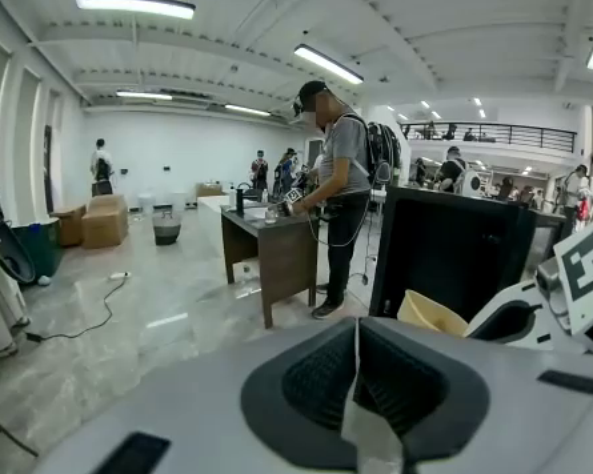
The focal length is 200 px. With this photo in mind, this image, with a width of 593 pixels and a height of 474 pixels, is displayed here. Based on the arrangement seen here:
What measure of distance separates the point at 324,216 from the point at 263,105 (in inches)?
190.59

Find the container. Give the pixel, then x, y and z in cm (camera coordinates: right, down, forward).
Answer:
(432, 312), at (22.7, 13.8, 28.7)

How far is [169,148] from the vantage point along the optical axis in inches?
194.93

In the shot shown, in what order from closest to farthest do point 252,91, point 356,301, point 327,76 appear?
point 356,301, point 327,76, point 252,91

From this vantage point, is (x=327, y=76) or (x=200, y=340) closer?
(x=200, y=340)

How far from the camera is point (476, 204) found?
14.27 inches

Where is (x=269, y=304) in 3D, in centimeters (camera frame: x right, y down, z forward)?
(-19.1, 45.8, 138.7)

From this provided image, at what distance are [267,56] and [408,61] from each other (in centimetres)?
221.5

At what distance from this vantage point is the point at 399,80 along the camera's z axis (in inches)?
102.19

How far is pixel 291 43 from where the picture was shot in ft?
7.234

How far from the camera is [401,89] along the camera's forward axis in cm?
284.7

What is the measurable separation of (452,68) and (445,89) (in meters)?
0.484

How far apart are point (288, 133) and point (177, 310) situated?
19.694 ft

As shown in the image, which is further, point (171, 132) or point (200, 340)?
point (171, 132)

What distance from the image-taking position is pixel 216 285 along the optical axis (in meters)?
1.983

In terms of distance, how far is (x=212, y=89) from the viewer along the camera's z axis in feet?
12.795

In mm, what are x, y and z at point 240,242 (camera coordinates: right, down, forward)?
(-527, 58, 1944)

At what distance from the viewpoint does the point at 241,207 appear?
1.477 meters
